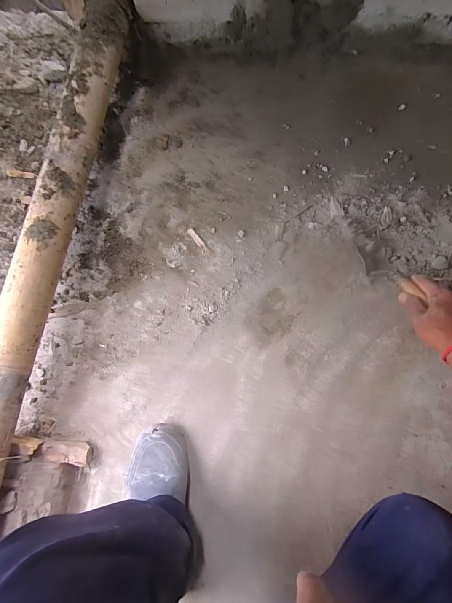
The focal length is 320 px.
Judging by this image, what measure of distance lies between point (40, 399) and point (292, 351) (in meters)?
0.48

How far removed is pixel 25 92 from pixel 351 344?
81.9cm

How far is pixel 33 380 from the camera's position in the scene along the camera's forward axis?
0.61 metres

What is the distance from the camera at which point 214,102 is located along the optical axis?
0.65 metres

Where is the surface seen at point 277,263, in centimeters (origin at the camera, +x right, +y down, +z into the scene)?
(9.7, -7.2, 61.1)

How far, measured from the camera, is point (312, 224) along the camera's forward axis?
0.61m

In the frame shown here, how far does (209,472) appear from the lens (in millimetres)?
572

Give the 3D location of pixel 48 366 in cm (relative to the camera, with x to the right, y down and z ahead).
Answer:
(-34.0, 12.4, 61.4)

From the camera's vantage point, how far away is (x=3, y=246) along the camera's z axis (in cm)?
64.2

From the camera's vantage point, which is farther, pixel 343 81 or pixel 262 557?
pixel 343 81

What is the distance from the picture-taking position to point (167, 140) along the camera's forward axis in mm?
654

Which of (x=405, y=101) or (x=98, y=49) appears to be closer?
(x=98, y=49)

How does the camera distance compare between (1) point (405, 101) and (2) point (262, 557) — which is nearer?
(2) point (262, 557)

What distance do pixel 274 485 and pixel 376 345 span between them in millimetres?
308

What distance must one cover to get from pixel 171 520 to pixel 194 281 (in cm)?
38.0

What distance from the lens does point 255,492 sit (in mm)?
566

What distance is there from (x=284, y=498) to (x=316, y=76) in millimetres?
793

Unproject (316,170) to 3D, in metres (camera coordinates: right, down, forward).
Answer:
(0.175, -0.254, 0.627)

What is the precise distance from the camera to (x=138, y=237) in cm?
63.1

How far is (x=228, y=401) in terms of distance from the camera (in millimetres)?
588

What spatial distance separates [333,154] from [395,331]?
358 mm
